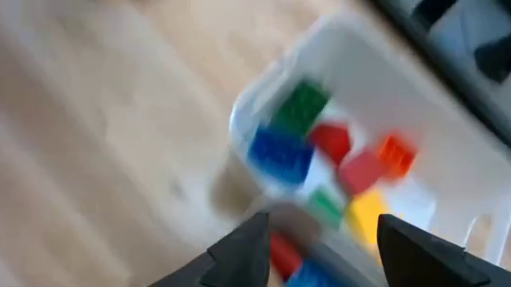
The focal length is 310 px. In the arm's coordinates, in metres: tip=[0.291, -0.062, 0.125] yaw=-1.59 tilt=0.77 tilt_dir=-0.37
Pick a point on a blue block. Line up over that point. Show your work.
Blue block: at (279, 153)
Where the gripper would land: (254, 257)
Error right in the image ≈ 0.010 m
Error up in the image ≈ 0.075 m
Image right, in the arm's axes = (cos(yaw), sin(yaw)) = (cos(-1.59), sin(-1.59)) = (-0.019, -1.000)
Image up, in the arm's axes = (-sin(yaw), cos(yaw)) = (1.000, -0.019)
Move = error right · image right + error up · image up = 0.010 · (-0.019, -1.000) + 0.075 · (1.000, -0.019) = (0.075, -0.011) m
New position = tip + move = (0.291, -0.062) + (0.075, -0.011) = (0.366, -0.073) m
Length of the move = √(0.075² + (-0.011)²) = 0.076 m
Lined up already (within 0.02 m)? 0.076 ≥ 0.02, so no
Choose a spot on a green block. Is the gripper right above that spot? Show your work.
Green block: at (296, 114)
Where the gripper would land: (254, 257)
Error right in the image ≈ 0.023 m
Error up in the image ≈ 0.112 m
Image right, in the arm's axes = (cos(yaw), sin(yaw)) = (cos(-1.59), sin(-1.59)) = (-0.019, -1.000)
Image up, in the arm's axes = (-sin(yaw), cos(yaw)) = (1.000, -0.019)
Move = error right · image right + error up · image up = 0.023 · (-0.019, -1.000) + 0.112 · (1.000, -0.019) = (0.112, -0.025) m
New position = tip + move = (0.291, -0.062) + (0.112, -0.025) = (0.403, -0.087) m
Length of the move = √(0.112² + (-0.025)²) = 0.115 m
Lined up (within 0.02 m)? 0.115 ≥ 0.02, so no
